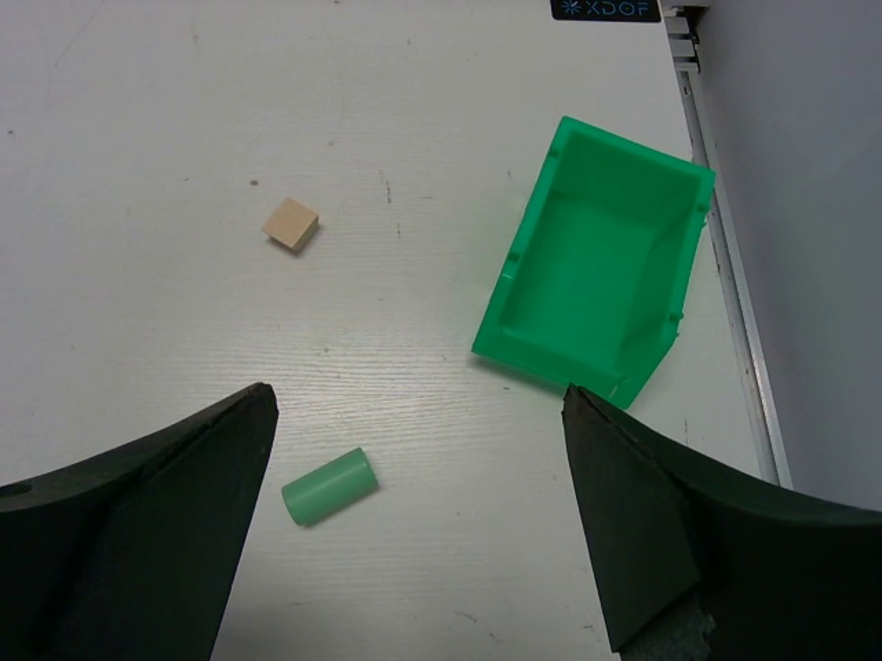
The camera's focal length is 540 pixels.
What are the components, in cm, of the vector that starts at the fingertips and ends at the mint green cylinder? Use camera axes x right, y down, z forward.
[-5.8, 7.9, 21.2]
